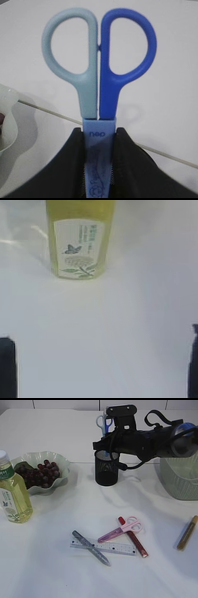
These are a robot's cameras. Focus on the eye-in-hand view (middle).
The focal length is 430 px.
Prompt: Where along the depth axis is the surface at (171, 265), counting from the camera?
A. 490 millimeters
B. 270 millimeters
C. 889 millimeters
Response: A

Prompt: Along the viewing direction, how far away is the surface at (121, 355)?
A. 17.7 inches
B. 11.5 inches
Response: A

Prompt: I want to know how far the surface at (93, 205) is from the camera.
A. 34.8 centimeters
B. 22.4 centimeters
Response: A

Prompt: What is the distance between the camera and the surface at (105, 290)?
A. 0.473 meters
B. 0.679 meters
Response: A

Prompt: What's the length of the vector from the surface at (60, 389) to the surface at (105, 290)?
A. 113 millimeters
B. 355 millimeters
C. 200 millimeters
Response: A

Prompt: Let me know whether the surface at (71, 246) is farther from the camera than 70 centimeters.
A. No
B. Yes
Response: A

